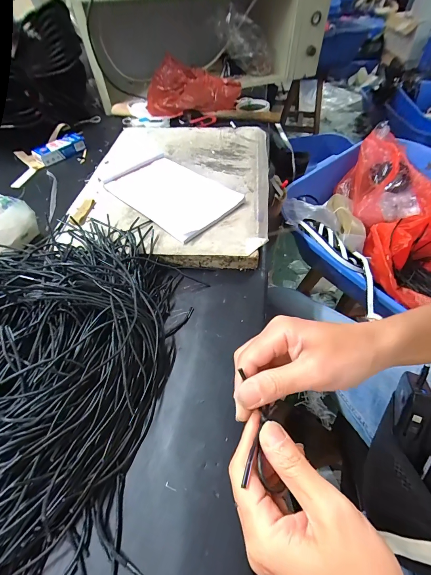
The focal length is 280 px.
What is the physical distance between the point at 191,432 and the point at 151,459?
4.0 centimetres

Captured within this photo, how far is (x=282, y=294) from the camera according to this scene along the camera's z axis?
1.690 feet

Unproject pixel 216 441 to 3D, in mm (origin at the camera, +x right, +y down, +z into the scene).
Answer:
(1, 137, 245)

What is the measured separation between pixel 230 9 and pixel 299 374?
38.87 inches

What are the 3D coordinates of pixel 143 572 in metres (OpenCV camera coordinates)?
(-0.052, 0.203, 0.196)

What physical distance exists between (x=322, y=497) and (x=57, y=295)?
10.74 inches

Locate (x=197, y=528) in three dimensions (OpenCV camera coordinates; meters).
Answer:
(-0.013, 0.183, 0.210)

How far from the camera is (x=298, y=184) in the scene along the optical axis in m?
0.658

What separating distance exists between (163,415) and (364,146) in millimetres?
787

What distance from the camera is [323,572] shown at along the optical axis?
0.437 feet

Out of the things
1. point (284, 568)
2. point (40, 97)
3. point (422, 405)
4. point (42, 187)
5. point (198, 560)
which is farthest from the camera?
point (40, 97)

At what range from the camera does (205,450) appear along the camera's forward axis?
0.241 m

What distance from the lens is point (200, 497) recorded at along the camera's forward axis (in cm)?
22.1

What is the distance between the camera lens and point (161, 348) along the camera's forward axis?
0.296 m

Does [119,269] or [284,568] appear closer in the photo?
[284,568]

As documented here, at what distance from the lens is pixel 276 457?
0.173m

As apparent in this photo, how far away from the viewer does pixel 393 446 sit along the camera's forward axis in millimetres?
302

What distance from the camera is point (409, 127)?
159.0cm

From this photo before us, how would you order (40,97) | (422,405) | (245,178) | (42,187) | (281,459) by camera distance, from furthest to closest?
(40,97) > (42,187) > (245,178) > (422,405) > (281,459)

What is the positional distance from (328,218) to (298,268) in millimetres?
694

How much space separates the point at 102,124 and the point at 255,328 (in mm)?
723

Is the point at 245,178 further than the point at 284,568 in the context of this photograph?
Yes

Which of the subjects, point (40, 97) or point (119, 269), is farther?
point (40, 97)
